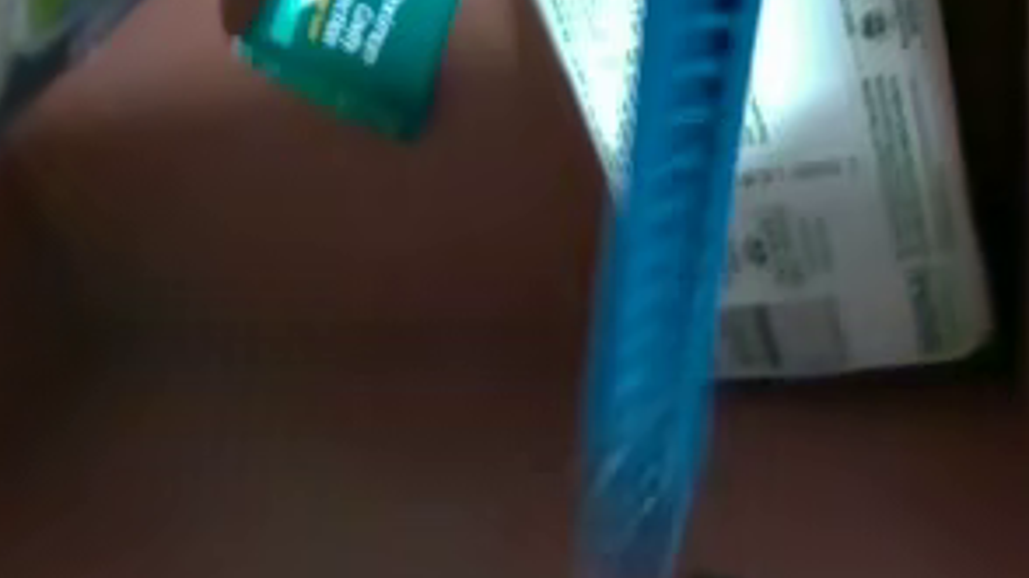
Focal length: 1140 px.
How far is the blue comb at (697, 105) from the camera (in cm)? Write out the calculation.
True span ≈ 1.2 cm
Endpoints: (635, 97), (743, 112)
Span in the image = √((743 - 635)² + (112 - 97)²) = 109 px
Depth = focal length × true span / span in the image = 1140 × 1.2 / 109 = 12.6 cm
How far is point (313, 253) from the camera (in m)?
0.227
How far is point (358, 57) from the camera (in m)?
0.189
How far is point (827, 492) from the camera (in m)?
0.175
